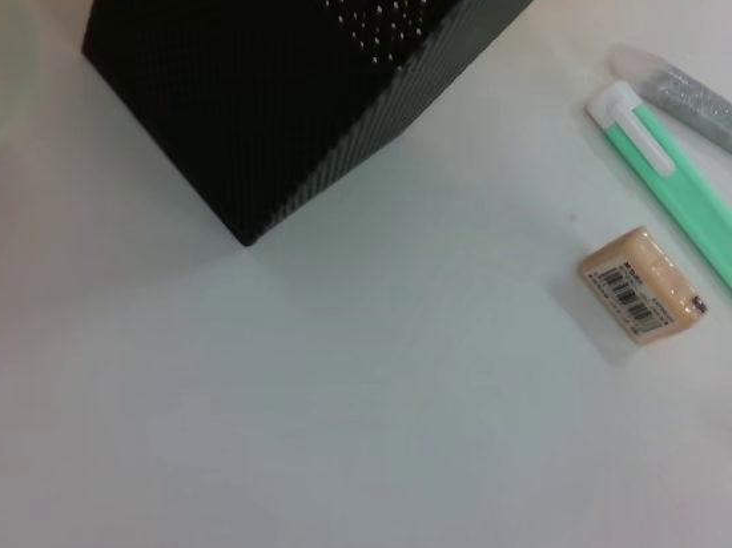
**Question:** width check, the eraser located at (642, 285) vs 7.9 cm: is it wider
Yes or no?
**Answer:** No

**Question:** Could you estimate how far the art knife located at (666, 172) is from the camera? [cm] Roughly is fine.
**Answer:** ~28 cm

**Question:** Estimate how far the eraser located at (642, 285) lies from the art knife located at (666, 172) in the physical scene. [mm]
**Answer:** ~56 mm

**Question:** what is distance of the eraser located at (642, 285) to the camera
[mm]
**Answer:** ~244 mm

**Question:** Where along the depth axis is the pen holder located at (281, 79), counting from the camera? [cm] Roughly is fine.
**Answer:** ~17 cm

